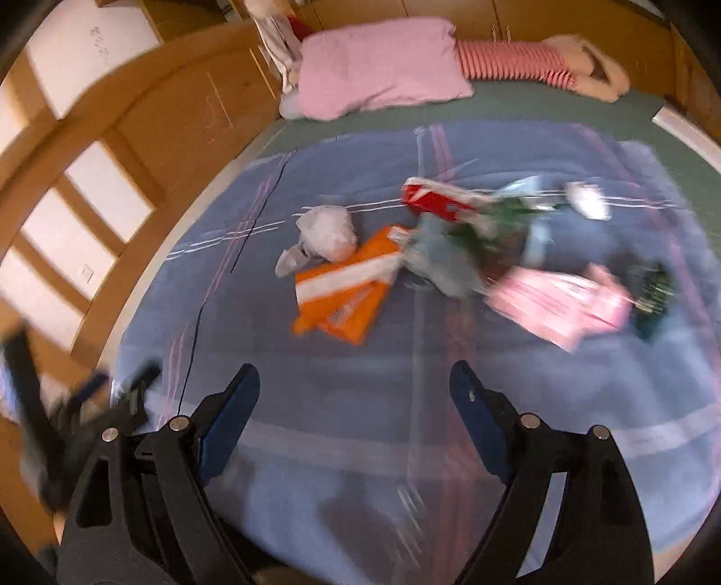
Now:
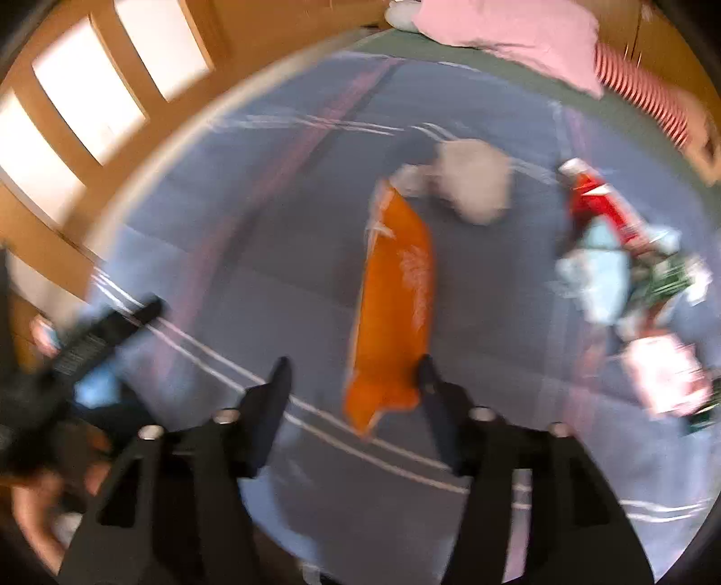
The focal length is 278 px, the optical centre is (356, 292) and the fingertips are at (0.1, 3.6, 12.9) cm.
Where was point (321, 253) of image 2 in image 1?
[245, 328]
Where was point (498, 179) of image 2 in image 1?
[334, 225]
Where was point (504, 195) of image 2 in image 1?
[345, 233]
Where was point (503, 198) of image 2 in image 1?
[345, 235]
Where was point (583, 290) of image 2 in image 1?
[434, 275]
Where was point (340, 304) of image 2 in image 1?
[260, 358]
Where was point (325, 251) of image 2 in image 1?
[246, 326]
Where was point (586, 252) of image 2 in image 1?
[417, 246]
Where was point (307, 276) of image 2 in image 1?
[239, 346]
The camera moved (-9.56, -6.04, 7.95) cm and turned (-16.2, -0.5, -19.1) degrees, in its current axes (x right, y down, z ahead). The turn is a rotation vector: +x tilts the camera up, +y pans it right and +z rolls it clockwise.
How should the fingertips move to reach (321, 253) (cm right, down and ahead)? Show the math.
Match in image 1: (245, 328)
Lens distortion: too large to triangulate
Depth ≈ 23.3 cm
Right of the camera = (x − centre x) × depth / focal length = (321 − 356) × 23.3 / 278 = -2.9 cm
Down from the camera = (y − centre y) × depth / focal length = (253 − 292) × 23.3 / 278 = -3.3 cm
From the fingertips = (right, down, depth) − fingertips = (-2.9, -3.3, 23.3) − (0.1, 3.6, 12.9) = (-3.0, -6.9, 10.4) cm
Is that point where the fingertips would close? no
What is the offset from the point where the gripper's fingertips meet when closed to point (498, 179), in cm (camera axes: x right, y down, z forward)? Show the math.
Match in image 1: (334, 225)
Lens distortion: too large to triangulate
Depth ≈ 18.0 cm
Right of the camera ≈ 10.8 cm
Down from the camera ≈ -8.7 cm
From the fingertips = (right, down, depth) − fingertips = (10.8, -8.7, 18.0) − (0.1, 3.6, 12.9) = (10.7, -12.3, 5.1) cm
Is that point where the fingertips would close? no
